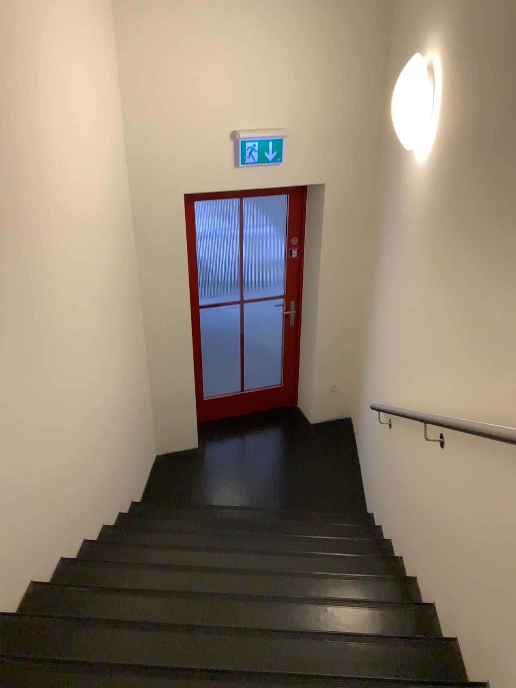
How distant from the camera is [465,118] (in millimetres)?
2014

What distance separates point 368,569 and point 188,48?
3.08 m

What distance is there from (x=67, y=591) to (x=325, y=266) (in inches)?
118

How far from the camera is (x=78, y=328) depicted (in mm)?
2783

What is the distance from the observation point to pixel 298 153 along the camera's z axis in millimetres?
3945

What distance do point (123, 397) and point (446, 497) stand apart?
217 cm

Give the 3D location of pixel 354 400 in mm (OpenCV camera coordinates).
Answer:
(852, 557, 4984)

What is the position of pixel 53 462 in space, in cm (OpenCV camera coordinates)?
(-90, 56, 253)

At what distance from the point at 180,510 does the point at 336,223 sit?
7.74 feet

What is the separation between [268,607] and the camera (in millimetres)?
2232

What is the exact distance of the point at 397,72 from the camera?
11.0 ft

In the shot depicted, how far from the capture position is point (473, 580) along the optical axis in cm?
179

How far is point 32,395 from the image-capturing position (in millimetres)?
2305

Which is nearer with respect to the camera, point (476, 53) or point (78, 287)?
point (476, 53)

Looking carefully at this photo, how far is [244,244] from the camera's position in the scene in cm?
491

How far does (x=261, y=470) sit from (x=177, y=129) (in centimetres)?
261

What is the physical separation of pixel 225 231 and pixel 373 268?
4.44ft

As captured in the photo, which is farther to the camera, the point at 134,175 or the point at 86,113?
the point at 134,175

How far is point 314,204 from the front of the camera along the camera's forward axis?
438 centimetres

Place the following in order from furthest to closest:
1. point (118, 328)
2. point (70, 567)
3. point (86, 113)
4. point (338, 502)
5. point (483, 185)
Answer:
point (338, 502)
point (118, 328)
point (86, 113)
point (70, 567)
point (483, 185)

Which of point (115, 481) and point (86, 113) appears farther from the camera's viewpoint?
point (115, 481)

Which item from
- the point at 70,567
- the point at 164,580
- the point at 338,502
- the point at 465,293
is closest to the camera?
the point at 465,293

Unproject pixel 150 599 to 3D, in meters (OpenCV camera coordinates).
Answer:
(-0.42, 1.04, 2.26)
